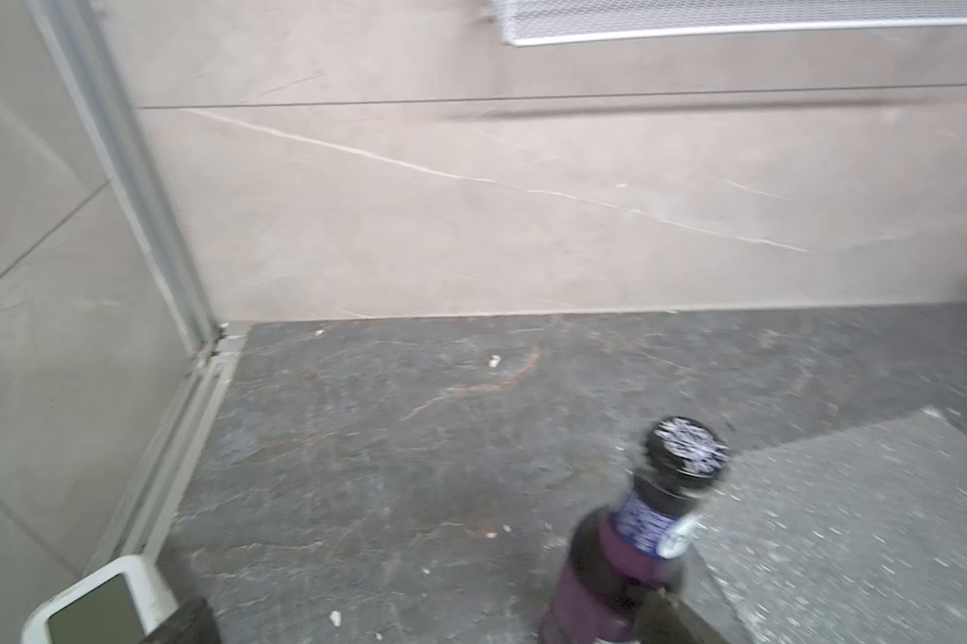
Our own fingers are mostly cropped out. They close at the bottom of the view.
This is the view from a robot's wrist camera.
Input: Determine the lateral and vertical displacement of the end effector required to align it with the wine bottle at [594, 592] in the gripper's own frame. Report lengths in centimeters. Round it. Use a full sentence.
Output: To center the wine bottle at [594, 592] on the tool axis, the gripper moves 8 cm right and 10 cm down.
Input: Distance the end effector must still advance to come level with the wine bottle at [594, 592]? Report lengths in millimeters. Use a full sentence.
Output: The approach-axis offset between the TCP and the wine bottle at [594, 592] is 89 mm.
